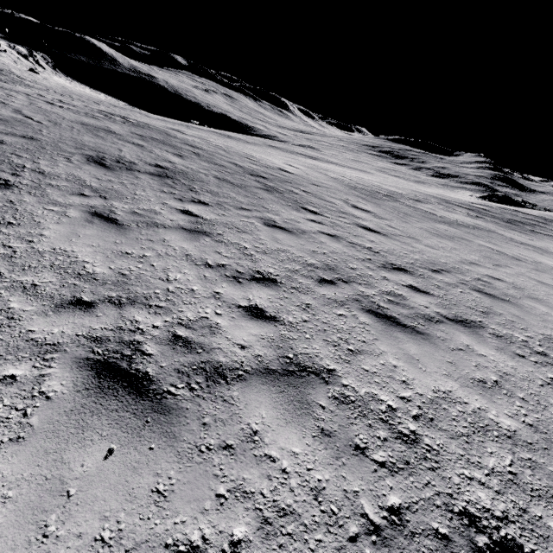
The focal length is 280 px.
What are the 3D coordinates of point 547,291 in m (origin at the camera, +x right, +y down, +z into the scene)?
(8.34, 0.47, 8.52)

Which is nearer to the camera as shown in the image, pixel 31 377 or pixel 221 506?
pixel 221 506

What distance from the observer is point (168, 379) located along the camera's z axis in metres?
2.82

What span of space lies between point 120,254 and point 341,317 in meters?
3.82

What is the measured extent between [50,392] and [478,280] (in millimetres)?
9592

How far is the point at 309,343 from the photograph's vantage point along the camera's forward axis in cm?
382

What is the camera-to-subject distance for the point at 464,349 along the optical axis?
15.1ft

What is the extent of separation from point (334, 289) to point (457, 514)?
3.56 meters

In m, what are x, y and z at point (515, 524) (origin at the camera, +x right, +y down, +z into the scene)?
(2.07, 2.15, 2.39)

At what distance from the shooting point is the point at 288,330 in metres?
3.96

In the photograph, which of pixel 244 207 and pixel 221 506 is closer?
pixel 221 506

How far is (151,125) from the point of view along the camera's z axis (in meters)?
17.5

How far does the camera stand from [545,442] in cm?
325

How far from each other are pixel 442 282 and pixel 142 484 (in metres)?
7.43

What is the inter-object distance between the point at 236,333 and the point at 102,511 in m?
2.09

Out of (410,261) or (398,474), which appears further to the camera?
(410,261)

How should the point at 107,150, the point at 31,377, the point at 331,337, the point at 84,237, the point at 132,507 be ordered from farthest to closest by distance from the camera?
the point at 107,150 > the point at 84,237 > the point at 331,337 > the point at 31,377 > the point at 132,507

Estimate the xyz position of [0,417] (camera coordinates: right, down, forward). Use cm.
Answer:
(-217, 111, 217)

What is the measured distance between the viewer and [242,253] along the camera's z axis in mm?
5773

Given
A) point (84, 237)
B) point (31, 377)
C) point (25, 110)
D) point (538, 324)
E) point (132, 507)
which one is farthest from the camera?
point (25, 110)

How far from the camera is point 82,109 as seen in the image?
50.4 ft

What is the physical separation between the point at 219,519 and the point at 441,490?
1983mm

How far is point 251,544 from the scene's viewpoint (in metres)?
1.88
